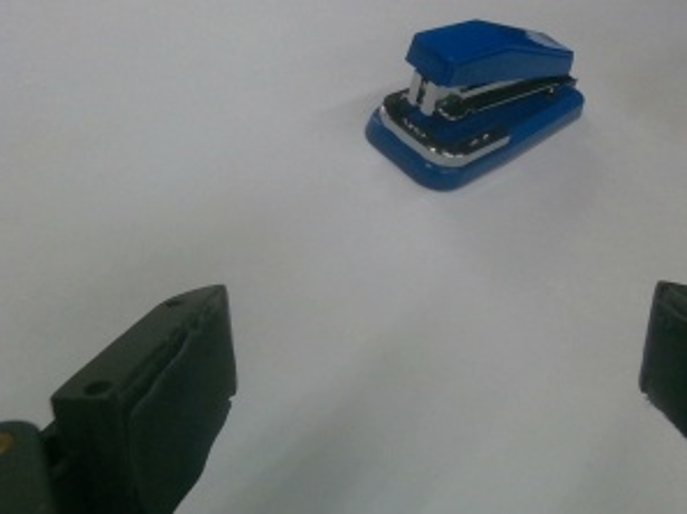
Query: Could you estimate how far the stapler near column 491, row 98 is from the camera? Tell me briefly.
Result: Measured from the camera, the stapler near column 491, row 98 is 23.9 centimeters away.
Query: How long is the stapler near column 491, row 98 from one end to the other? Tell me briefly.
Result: The longest visible dimension of the stapler near column 491, row 98 is 10.3 centimeters.
